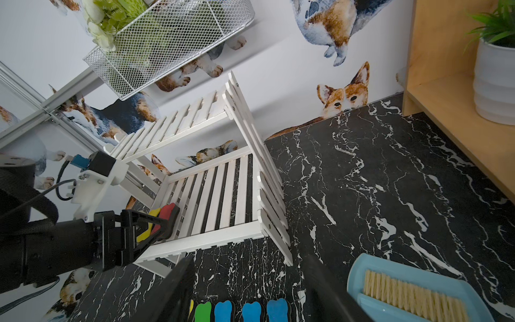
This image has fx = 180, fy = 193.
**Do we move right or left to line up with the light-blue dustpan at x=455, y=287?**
Right

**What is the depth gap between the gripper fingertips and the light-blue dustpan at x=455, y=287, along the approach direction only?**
Around 8.7 cm

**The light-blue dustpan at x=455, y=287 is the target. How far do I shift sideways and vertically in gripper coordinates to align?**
Right 27.6 cm, then down 16.0 cm

